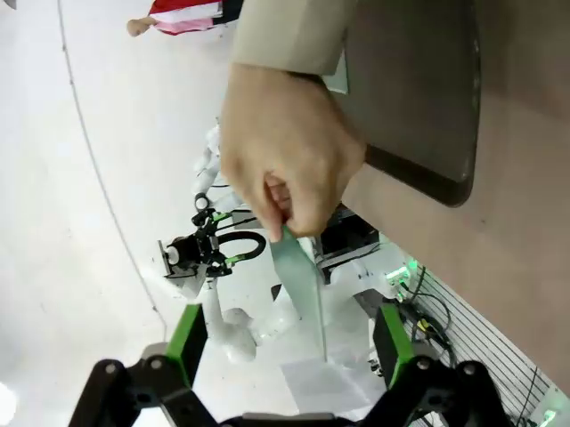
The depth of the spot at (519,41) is twenty-seven centimetres.
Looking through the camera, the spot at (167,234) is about three hundred thirty-six centimetres away.
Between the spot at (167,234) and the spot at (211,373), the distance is one hundred fifty-seven centimetres.
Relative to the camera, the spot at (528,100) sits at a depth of thirty centimetres.
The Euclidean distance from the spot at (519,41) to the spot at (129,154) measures three hundred twenty-one centimetres.
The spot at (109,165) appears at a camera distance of two hundred eighty-three centimetres.
